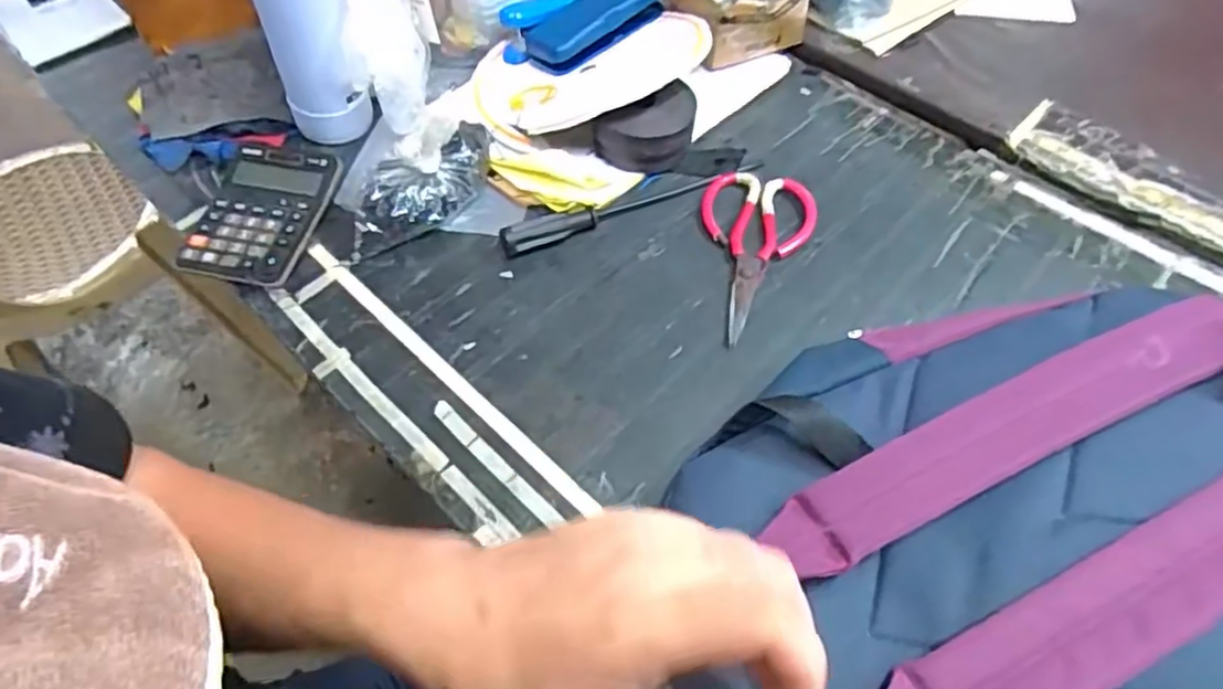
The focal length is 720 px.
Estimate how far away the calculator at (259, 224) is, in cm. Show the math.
Opposite edges: (309, 147), (237, 282)
Actual size across the line of sight ≈ 13.9 cm
Size in pixels = √((309 − 237)² + (282 − 147)²) = 153 px
Depth = focal length × actual size ÷ size in pixels = 720 × 13.9 ÷ 153 = 65.4 cm
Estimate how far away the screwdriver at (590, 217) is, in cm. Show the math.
Opposite edges: (501, 249), (720, 176)
Actual size across the line of sight ≈ 21.0 cm
Size in pixels = √((720 − 501)² + (249 − 176)²) = 231 px
Depth = focal length × actual size ÷ size in pixels = 720 × 21.0 ÷ 231 = 65.5 cm
